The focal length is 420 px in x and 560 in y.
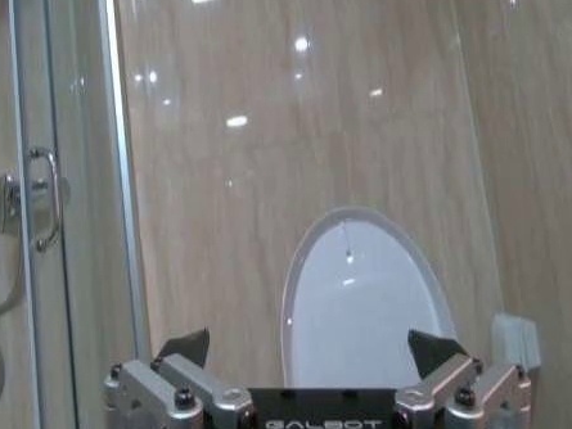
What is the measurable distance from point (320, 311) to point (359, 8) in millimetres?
772

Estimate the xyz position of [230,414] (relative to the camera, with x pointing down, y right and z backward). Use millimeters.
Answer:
(47, -17, -133)

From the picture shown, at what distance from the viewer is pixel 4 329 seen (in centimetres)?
122.9

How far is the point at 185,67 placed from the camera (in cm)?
132.5

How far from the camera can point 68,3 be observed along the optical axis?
1292 mm

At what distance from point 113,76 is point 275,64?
1.621ft

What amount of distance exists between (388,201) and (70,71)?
1040 mm

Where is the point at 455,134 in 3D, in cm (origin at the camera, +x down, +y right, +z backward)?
(-19.1, 53.4, -131.4)

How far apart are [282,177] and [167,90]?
1.365 feet

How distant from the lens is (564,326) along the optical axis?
99.0cm

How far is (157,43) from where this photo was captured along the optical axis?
1328 millimetres

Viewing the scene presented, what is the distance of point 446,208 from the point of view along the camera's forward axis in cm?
129.0

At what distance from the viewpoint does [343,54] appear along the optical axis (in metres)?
1.34

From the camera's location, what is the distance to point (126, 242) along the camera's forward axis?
1.24 metres

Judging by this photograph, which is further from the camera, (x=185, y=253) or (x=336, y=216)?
(x=185, y=253)

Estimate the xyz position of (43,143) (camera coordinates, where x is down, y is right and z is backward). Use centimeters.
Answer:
(-11.4, -51.5, -88.7)

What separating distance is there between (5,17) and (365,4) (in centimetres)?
114.4

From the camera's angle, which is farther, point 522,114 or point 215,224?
point 215,224

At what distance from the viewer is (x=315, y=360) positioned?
0.96 m

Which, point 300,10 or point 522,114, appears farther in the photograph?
point 300,10

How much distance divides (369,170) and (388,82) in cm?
22.2
